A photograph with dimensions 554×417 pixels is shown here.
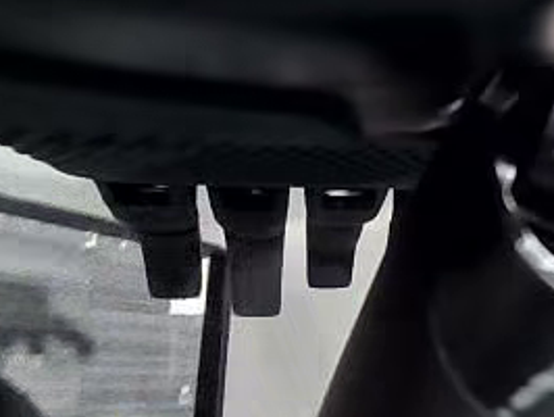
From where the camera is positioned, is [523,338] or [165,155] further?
[165,155]

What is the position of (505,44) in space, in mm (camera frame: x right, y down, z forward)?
(21, -15, 56)

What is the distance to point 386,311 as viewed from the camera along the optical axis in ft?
0.198

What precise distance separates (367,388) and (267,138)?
2.8 cm

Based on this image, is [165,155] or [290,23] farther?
[165,155]

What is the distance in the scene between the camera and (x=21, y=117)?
0.069 metres

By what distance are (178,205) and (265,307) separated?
0.200 ft

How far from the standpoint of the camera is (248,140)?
71 mm

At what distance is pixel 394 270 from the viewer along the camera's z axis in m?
0.061

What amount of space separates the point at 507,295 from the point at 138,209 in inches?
3.50

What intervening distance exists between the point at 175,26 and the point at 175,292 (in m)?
0.123

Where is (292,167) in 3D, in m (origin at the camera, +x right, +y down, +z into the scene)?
(0.002, -0.005, 0.079)

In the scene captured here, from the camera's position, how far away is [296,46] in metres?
0.057

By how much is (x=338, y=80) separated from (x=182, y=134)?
0.76 inches

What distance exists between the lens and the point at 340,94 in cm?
6.2

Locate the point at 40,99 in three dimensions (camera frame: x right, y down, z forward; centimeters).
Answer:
(-2.3, -1.0, 6.5)

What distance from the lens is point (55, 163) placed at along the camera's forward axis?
8.0 cm

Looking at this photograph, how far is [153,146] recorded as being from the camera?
7.5 cm

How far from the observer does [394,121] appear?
0.213 ft
